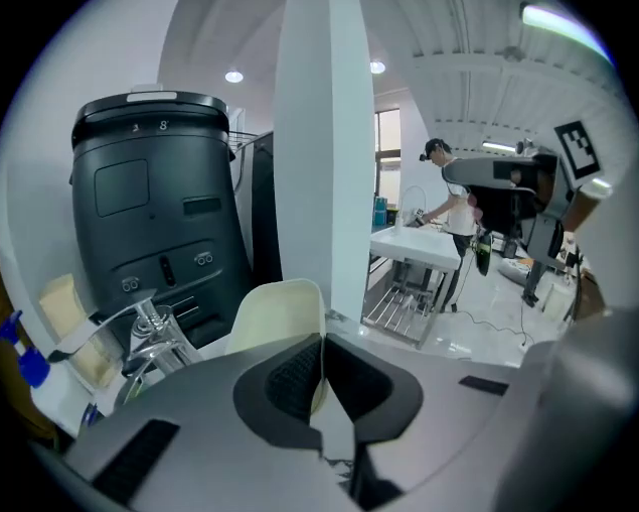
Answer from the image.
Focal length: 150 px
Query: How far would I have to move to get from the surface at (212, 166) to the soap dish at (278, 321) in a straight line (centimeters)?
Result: 51.8 centimeters
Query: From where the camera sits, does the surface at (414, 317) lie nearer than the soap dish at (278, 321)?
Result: no
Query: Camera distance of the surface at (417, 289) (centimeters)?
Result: 125.7 centimeters
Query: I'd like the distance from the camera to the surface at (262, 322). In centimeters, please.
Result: 13.8 centimeters
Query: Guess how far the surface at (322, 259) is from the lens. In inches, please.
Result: 14.9 inches
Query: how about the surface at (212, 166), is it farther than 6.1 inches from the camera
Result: yes
